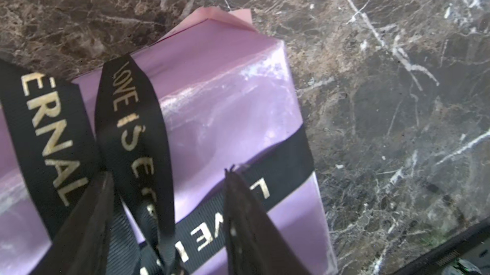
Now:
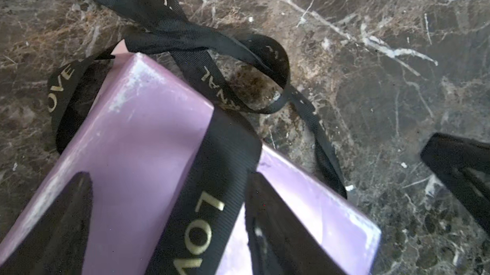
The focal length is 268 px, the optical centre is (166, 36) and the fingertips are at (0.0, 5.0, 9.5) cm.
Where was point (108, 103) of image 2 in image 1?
[240, 67]
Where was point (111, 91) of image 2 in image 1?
[244, 58]
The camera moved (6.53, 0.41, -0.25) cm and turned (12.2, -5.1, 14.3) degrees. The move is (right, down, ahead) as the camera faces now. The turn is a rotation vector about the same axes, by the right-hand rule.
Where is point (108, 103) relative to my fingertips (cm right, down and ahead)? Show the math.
In image 1: (240, 67)
Lens distortion: small
With the camera's turn undone = (240, 67) rotated by (-12.2, 5.1, -14.3) degrees = (283, 104)
Parallax in x = 283 - 108 = 175 px
Pixels from centre = 283 - 166 = 117 px
Depth = (focal length * move right - pixels from centre * move ahead) / parallax = (268 * 6.53 - 117 * (-0.25)) / 175 = (1750.04 - (-29.25)) / 175 = 1779.29 / 175 = 10.2 cm
Right of the camera ≈ -2.2 cm
Down from the camera ≈ 2.4 cm
Offset = (right, down, depth) - fingertips = (-2.2, 2.4, 10.2) - (0.0, 5.0, 9.5) = (-2.2, -2.6, 0.7) cm
Would closing now pinch that exact spot? no
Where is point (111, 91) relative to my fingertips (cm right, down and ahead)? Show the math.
In image 1: (244, 58)
Lens distortion: small
With the camera's turn undone = (244, 58) rotated by (-12.2, 5.1, -14.3) degrees = (284, 94)
Parallax in x = 284 - 111 = 173 px
Pixels from centre = 284 - 166 = 118 px
Depth = (focal length * move right - pixels from centre * move ahead) / parallax = (268 * 6.53 - 118 * (-0.25)) / 173 = (1750.04 - (-29.5)) / 173 = 1779.54 / 173 = 10.3 cm
Right of the camera = (x - centre x) * depth / focal length = (111 - 166) * 10.3 / 268 = -2.1 cm
Down from the camera = (y - centre y) * depth / focal length = (91 - 36) * 10.3 / 268 = 2.1 cm
Offset = (right, down, depth) - fingertips = (-2.1, 2.1, 10.3) - (0.0, 5.0, 9.5) = (-2.1, -2.9, 0.8) cm
Would closing now pinch that exact spot? no
